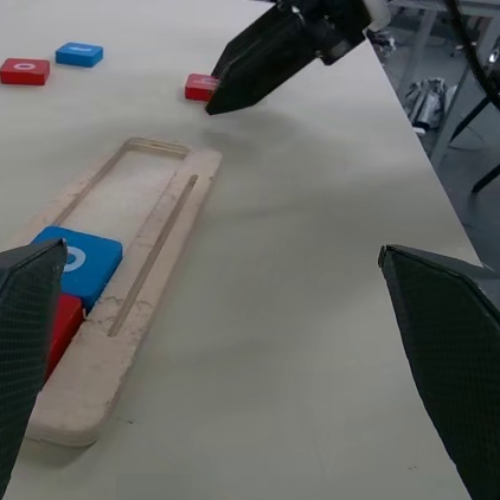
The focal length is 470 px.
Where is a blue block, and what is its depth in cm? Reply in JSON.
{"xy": [71, 55], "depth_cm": 34.9}
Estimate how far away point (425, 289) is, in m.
0.084
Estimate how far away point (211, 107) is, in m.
0.277
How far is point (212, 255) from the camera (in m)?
0.184
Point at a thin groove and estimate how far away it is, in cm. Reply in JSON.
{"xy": [170, 224], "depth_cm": 18.2}
